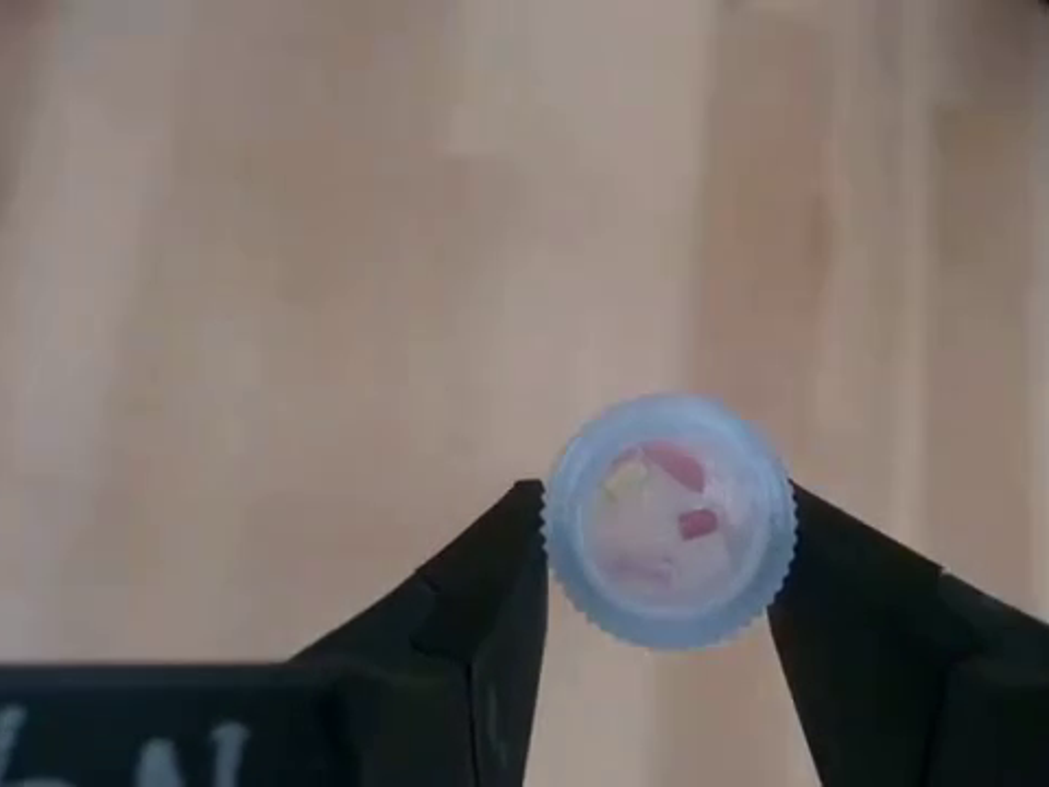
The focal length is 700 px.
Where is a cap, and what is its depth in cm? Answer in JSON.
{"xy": [667, 490], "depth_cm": 8.4}
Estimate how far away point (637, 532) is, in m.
0.082
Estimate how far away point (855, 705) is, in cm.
7.2
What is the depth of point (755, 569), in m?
0.081
